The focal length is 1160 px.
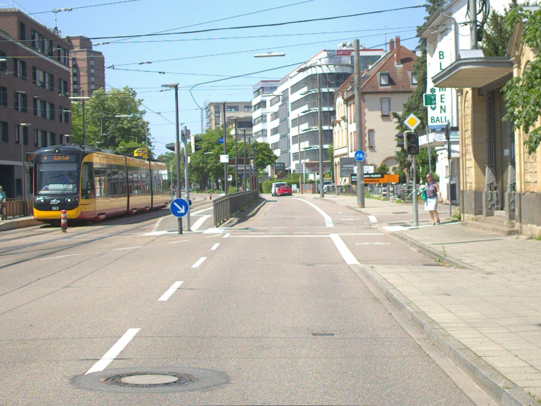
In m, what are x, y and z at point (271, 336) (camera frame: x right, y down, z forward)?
(0.01, 1.35, 11.86)

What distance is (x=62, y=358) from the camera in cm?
1047

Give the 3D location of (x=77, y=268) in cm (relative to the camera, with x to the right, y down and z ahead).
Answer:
(-370, 125, 2220)

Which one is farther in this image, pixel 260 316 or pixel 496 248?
pixel 496 248

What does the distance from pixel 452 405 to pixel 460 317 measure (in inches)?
180

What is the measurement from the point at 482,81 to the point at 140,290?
716 inches

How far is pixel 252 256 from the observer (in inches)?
975

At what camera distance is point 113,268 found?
2199 cm

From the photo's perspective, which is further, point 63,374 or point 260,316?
point 260,316

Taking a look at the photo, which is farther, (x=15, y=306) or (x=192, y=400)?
(x=15, y=306)

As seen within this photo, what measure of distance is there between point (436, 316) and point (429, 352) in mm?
2184

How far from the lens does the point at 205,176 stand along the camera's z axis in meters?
36.2

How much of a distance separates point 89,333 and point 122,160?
147ft

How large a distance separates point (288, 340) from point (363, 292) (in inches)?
207

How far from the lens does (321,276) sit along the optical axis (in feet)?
62.2

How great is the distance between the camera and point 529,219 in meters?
28.3

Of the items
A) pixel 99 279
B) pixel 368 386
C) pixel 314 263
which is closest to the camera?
pixel 368 386

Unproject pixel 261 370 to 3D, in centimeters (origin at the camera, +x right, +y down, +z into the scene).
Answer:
(-8, 140, 976)

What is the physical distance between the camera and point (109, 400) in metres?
8.40

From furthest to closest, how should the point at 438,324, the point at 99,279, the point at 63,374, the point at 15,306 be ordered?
the point at 99,279, the point at 15,306, the point at 438,324, the point at 63,374

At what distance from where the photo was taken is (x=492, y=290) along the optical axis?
15.8 metres

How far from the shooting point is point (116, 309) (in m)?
14.6

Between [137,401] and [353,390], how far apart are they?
1647 millimetres
